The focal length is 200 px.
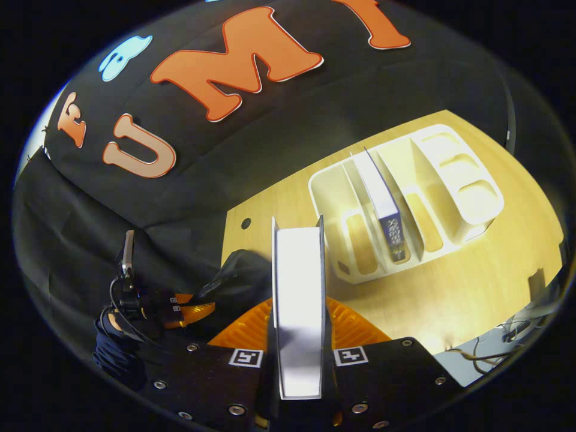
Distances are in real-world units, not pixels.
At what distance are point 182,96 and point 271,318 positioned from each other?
22.31 inches

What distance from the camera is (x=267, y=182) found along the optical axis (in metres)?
0.776

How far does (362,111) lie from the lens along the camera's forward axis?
1.572 ft

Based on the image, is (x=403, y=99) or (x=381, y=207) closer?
(x=381, y=207)

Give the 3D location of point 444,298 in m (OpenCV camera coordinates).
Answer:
(0.321, 0.189, 0.256)

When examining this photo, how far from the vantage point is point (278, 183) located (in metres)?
0.780

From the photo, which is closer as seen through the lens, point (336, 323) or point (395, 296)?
point (336, 323)

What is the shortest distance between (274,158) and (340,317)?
0.636 m

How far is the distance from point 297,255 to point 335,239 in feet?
0.943

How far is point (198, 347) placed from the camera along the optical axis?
0.060 m

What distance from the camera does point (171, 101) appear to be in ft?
1.165

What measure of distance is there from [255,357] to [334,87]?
582 mm

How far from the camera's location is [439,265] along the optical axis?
30.0 centimetres

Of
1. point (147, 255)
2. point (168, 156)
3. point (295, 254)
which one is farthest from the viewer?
point (147, 255)

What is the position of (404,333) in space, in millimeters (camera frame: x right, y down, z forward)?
(240, 276, 268)

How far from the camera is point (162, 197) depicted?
2.348ft

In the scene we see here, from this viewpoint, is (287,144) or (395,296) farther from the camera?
(287,144)

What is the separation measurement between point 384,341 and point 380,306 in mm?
350

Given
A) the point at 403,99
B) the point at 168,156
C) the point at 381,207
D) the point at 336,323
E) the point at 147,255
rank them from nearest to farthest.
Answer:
1. the point at 336,323
2. the point at 381,207
3. the point at 403,99
4. the point at 168,156
5. the point at 147,255

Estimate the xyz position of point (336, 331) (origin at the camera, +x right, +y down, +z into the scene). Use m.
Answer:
(0.027, 0.072, 0.085)

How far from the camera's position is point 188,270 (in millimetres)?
873

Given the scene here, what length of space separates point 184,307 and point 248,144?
547mm

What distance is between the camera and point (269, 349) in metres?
0.071
